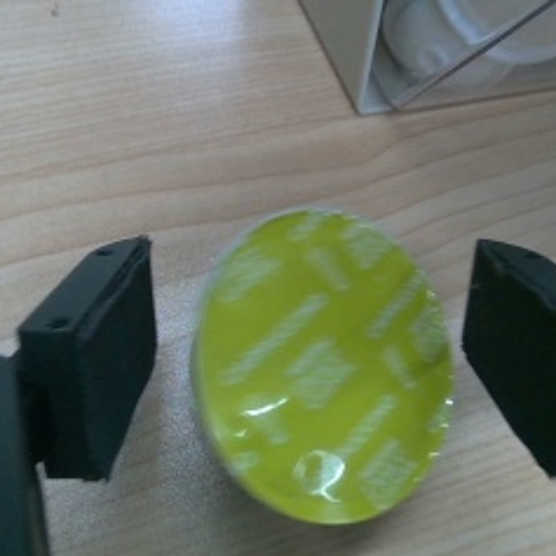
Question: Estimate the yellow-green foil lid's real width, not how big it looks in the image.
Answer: 4.5cm.

